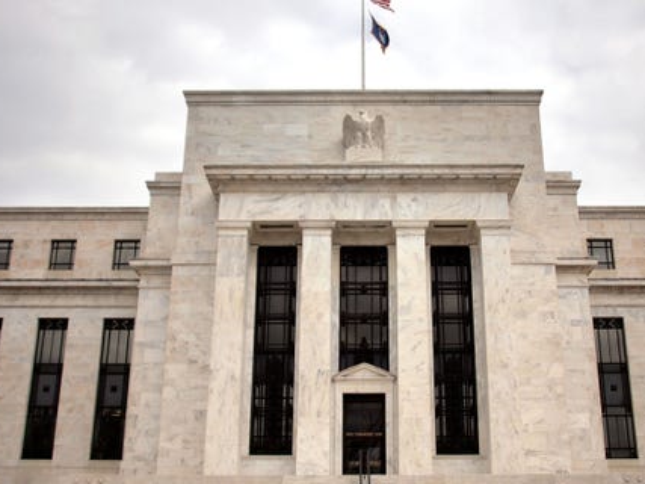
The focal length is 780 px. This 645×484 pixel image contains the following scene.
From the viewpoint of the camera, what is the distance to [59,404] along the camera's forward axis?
38.9m

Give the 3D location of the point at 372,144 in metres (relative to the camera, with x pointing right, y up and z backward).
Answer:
(2.30, 4.49, -35.99)

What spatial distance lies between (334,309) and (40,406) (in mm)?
16411

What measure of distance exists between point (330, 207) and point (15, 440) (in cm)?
1934

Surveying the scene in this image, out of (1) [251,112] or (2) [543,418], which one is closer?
(2) [543,418]

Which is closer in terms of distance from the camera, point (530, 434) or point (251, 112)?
point (530, 434)

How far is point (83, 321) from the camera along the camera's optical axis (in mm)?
40385

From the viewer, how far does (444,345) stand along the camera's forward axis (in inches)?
1335

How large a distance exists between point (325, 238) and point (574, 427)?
13.6 metres

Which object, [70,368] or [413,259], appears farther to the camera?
[70,368]

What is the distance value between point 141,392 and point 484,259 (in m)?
16.0

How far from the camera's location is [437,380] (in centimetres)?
3334

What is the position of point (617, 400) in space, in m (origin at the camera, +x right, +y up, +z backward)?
(14.53, -7.79, -37.85)

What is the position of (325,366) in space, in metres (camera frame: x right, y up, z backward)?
(0.13, -5.10, -32.04)

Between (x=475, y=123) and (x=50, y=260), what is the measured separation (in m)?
23.2

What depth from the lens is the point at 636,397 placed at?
37.5m

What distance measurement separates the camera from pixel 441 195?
112 feet

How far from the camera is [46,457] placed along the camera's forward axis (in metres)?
38.6

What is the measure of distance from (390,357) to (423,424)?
338 cm

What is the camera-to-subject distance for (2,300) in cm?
4106

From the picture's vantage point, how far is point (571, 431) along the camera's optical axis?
3355 centimetres
